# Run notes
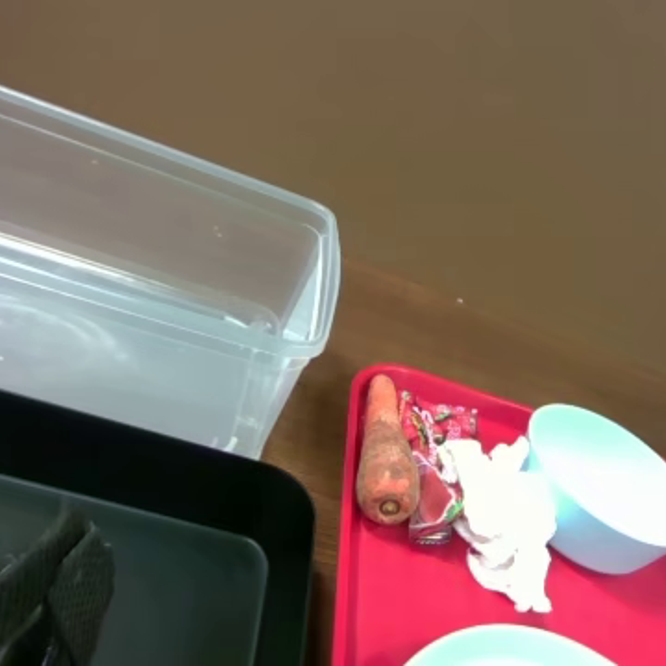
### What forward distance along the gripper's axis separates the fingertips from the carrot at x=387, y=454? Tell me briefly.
7.7 inches ahead.

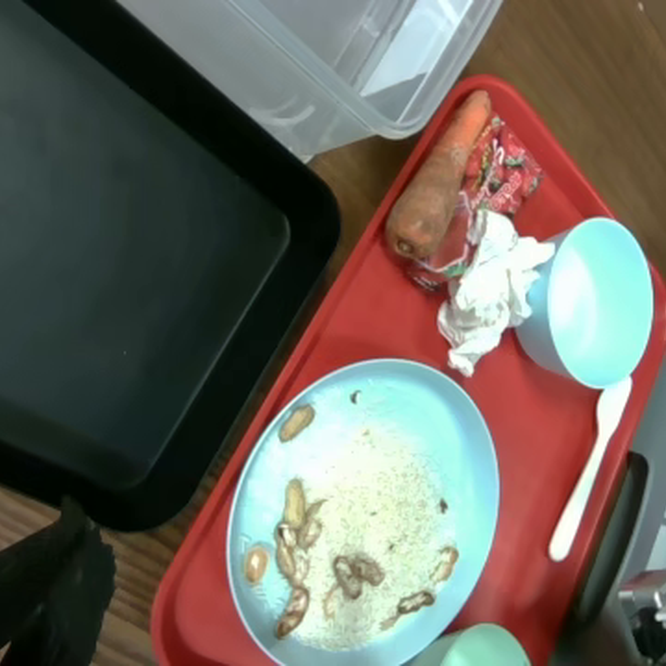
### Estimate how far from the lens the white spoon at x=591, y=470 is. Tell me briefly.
It's about 18.7 inches away.

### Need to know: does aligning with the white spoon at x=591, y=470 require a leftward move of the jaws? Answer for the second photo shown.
No

